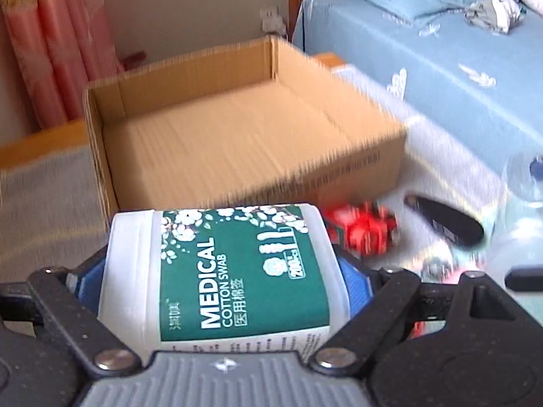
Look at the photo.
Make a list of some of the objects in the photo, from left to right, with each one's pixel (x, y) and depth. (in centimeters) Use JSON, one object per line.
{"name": "cardboard box", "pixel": [261, 121], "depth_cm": 43.2}
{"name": "red toy", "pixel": [368, 229], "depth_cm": 26.7}
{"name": "black oval object", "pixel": [459, 228], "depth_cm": 28.4}

